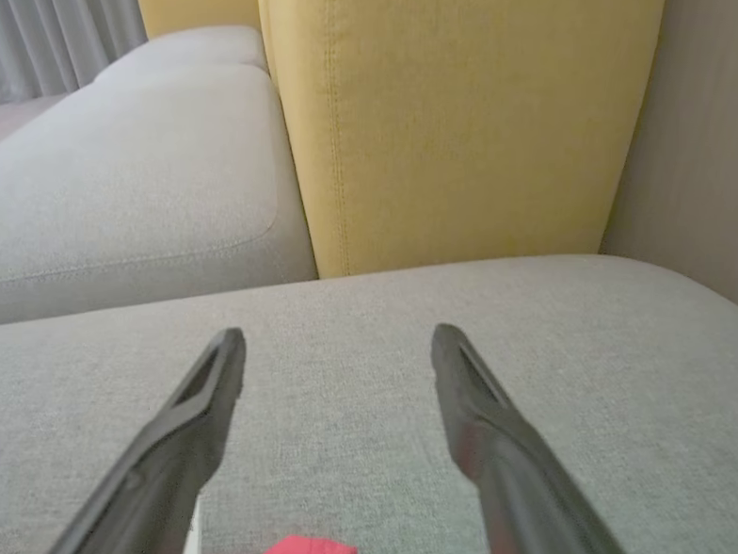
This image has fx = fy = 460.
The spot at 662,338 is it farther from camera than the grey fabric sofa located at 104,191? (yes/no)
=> No.
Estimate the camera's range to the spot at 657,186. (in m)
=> 0.454 m or so.
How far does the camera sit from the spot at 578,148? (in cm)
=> Estimated at 43.5 cm.
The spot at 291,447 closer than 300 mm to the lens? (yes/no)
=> Yes.
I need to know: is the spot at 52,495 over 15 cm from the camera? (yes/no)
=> Yes.
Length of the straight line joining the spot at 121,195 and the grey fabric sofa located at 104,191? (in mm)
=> 28 mm
